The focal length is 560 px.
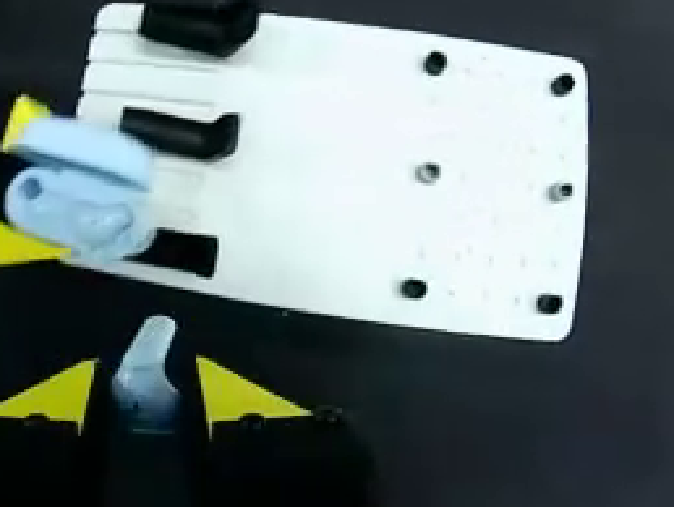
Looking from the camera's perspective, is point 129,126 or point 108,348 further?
point 108,348

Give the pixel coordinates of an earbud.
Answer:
[147, 351]

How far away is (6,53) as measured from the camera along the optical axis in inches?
11.20

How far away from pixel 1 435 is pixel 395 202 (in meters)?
0.243

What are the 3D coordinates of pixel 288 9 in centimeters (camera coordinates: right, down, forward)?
(-2.3, -13.9, 29.7)

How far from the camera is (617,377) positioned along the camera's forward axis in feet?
1.002

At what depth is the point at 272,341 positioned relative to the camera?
29.2 cm

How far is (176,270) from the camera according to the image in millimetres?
282

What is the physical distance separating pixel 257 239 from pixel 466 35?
0.169 metres

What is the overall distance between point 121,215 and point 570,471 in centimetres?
29.8

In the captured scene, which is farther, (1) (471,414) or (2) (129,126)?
(1) (471,414)

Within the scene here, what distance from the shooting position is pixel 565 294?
296 mm

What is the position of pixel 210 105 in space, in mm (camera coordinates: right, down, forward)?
(-67, -80, 285)

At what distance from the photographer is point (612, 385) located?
305 mm

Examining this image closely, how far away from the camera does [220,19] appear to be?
0.861 feet

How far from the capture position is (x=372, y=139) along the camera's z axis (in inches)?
11.45

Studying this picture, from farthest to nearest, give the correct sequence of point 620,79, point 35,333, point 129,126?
point 620,79 > point 35,333 > point 129,126

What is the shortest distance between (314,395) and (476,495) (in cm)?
11.9
